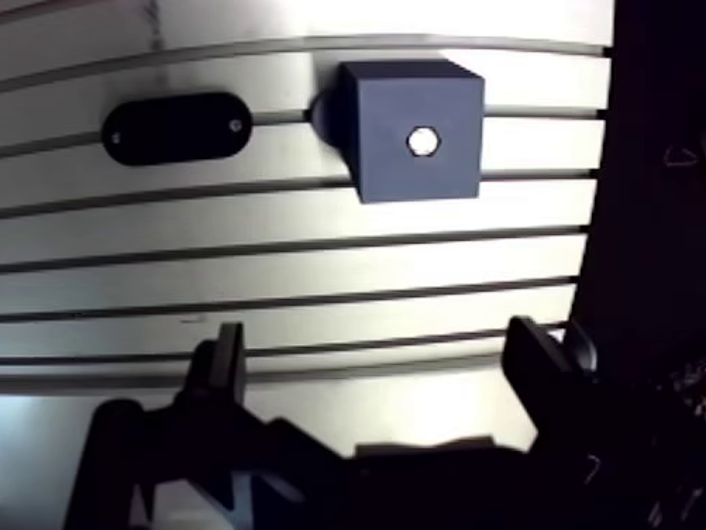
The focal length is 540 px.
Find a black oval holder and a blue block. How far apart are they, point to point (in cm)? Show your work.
Black oval holder: at (176, 128), depth ≈ 34.8 cm
Blue block: at (410, 131), depth ≈ 29.2 cm
Difference across the image ≈ 14.3 cm
Depth difference = 34.8 − 29.2 = 5.6 cm
Total distance = √(difference across the image² + depth difference²) = √(14.3² + 5.6²) = 15.4 cm
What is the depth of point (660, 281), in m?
1.578
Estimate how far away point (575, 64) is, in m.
0.332
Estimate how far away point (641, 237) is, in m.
1.493
